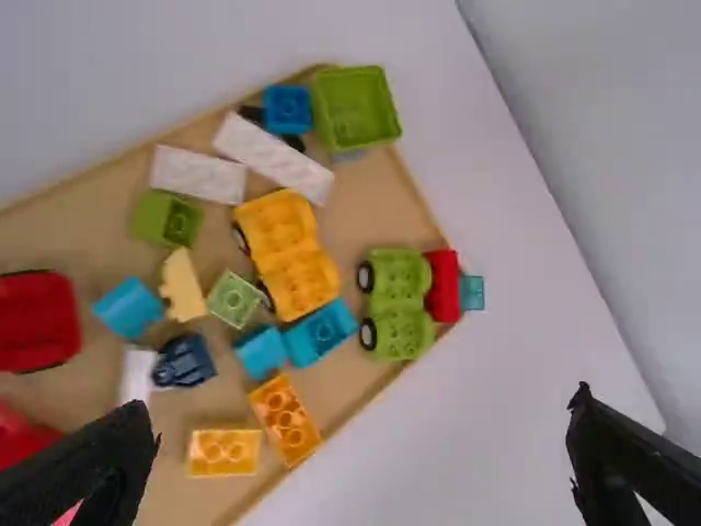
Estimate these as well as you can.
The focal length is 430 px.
Measure the blue bricks at (x=320, y=332) to the white bars at (x=272, y=158), straight line. No need to be exact. Answer in a sentence. -> The distance separating the blue bricks at (x=320, y=332) and the white bars at (x=272, y=158) is roughly 144 millimeters.
What's the range from the camera to the surface at (x=185, y=243)? No need to be exact. Answer in a sentence. -> From the viewpoint of this photo, the surface at (x=185, y=243) is 310 millimeters away.
How far are the surface at (x=681, y=249) and the surface at (x=72, y=27) from each other? No need to be exact. Answer in a sentence. -> The real-world distance between the surface at (x=681, y=249) and the surface at (x=72, y=27) is approximately 579 millimeters.
Is the white bars at (x=272, y=158) more remote from the camera than the surface at (x=681, y=249)? -> nope
What is the true 3D distance from the surface at (x=378, y=60) to the surface at (x=95, y=64)? No need to be exact. Answer in a sentence. -> The Euclidean distance from the surface at (x=378, y=60) to the surface at (x=95, y=64) measures 239 millimeters.
In this picture, how far from the camera is the blue bricks at (x=320, y=332)? No need to be exact. Answer in a sentence. -> The range from the camera to the blue bricks at (x=320, y=332) is 342 millimeters.
How far is the surface at (x=95, y=64) from where the picture was taken? No need to be exact. Tell me briefly. -> The surface at (x=95, y=64) sits 309 millimeters from the camera.
i need the depth for the surface at (x=72, y=27)
No need to be exact. Tell me briefly. -> The surface at (x=72, y=27) is at a depth of 305 millimeters.
